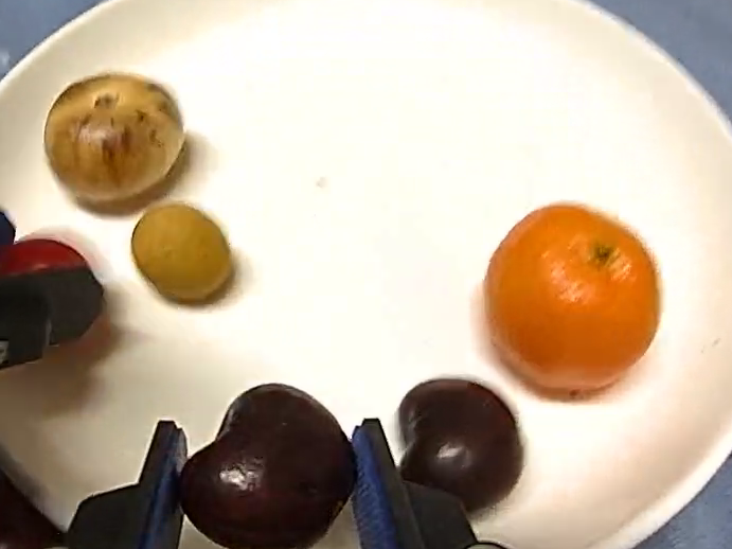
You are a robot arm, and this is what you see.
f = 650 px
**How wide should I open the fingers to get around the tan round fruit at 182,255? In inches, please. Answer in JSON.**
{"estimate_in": 1.1}

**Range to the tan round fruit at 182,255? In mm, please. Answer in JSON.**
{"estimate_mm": 170}

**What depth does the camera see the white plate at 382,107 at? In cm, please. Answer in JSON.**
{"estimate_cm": 22.9}

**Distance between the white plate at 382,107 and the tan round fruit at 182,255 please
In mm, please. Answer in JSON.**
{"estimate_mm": 103}

